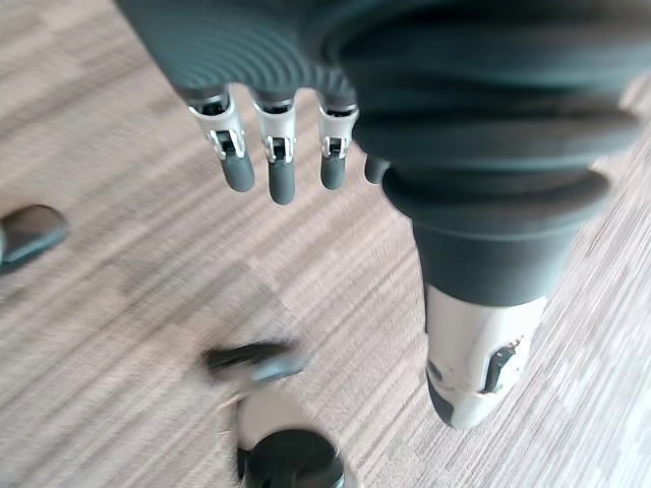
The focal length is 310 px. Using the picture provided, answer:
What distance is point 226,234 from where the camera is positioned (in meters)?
0.586

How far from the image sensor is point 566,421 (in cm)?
103.4

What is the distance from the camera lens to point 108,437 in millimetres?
503

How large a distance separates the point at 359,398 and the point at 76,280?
1.914 feet

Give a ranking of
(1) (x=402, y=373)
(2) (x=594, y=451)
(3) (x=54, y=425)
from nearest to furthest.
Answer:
(3) (x=54, y=425) → (1) (x=402, y=373) → (2) (x=594, y=451)

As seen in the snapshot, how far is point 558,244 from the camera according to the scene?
6.4 cm

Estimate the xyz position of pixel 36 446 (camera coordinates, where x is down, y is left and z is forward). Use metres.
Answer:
(0.301, 0.458, 0.465)

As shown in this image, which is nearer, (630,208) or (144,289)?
(144,289)

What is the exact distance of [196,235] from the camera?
568mm

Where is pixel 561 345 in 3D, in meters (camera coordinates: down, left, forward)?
(0.306, -0.749, 1.008)

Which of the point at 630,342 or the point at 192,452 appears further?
the point at 630,342

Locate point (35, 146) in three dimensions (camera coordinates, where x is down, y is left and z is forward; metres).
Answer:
(-0.168, 0.478, 0.492)

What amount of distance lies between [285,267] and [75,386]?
38.7 centimetres

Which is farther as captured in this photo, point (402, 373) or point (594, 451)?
point (594, 451)

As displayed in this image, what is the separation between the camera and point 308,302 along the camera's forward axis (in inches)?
25.40

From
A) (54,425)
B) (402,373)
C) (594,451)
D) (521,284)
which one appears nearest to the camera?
(521,284)

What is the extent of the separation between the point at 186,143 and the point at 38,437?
0.531m

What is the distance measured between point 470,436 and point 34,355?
96.6 centimetres

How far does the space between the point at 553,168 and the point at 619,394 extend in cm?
168.0

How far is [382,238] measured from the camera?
2.369 ft

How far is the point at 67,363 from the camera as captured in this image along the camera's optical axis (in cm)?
48.7

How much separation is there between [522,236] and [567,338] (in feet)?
4.097

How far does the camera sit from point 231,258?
1.928 ft
